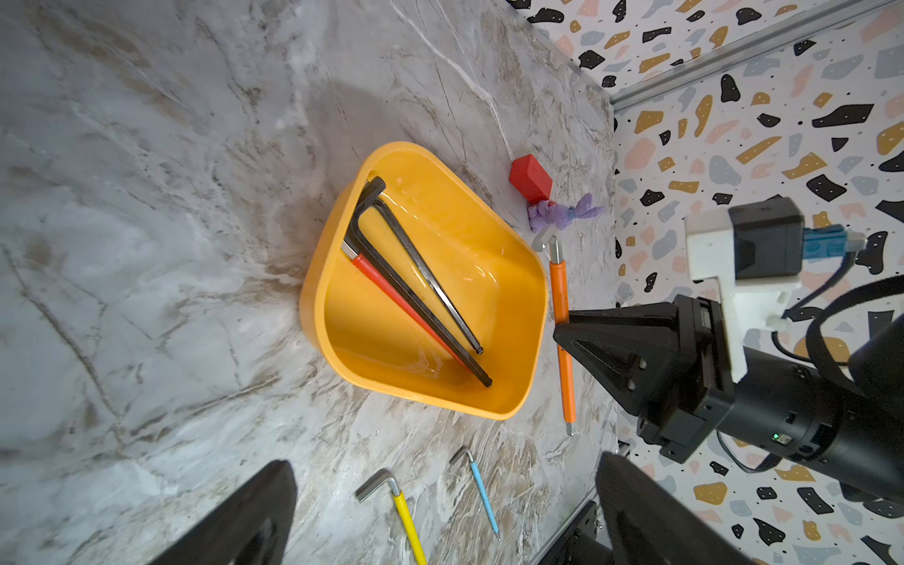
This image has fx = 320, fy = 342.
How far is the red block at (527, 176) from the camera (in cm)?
40.3
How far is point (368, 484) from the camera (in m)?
0.28
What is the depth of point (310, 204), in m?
0.24
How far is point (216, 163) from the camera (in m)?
0.20
